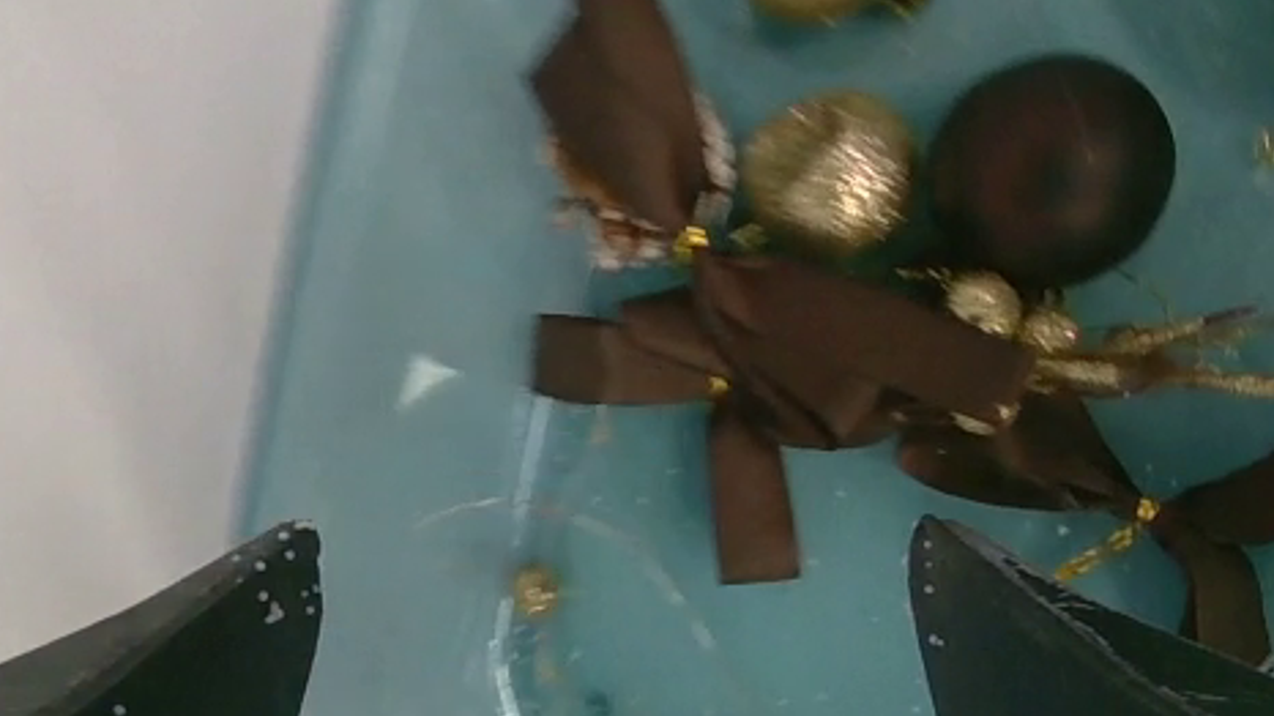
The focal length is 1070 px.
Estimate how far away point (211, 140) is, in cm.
30.1
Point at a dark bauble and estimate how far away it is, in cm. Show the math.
Location: (1051, 165)
Opposite edges: (940, 219), (1166, 122)
Apparent size = √((1166 − 940)² + (219 − 122)²) = 246 px
Physical size ≈ 4.5 cm
Distance = focal length × physical size ÷ apparent size = 1070 × 4.5 ÷ 246 = 19.6 cm
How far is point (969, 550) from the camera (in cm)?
12.9
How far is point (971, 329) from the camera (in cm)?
21.1
